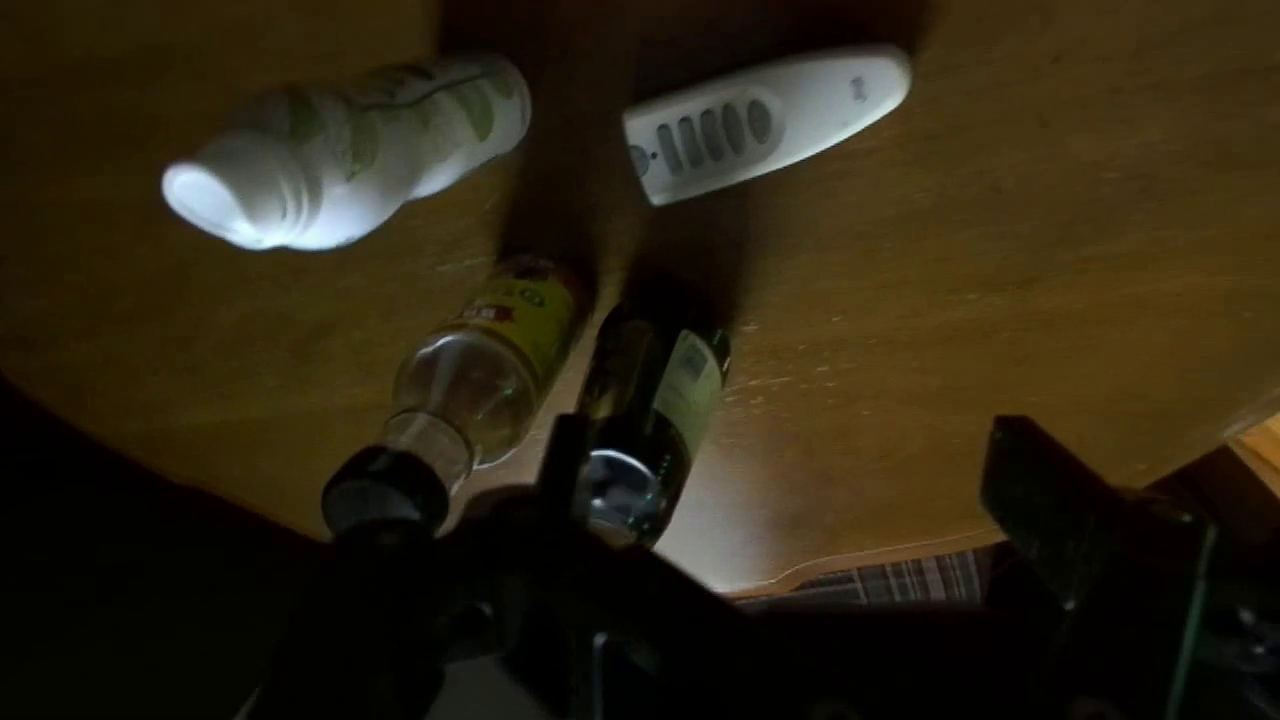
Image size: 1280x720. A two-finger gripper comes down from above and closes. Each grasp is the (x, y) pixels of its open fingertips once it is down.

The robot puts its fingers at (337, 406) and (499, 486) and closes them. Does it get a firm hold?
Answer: Yes

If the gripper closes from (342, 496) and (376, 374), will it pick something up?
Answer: Yes

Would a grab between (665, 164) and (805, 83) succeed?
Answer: No

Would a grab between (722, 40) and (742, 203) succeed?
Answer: Yes

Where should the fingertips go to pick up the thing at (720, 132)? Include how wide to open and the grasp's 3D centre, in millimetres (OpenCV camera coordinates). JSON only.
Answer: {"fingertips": [[743, 39], [785, 182]], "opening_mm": 70, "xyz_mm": [58, -120, 354]}

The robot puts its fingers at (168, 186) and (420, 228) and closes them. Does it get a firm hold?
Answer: Yes

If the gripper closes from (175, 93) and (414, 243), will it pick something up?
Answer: Yes

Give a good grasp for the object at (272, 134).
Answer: [[248, 59], [360, 270]]

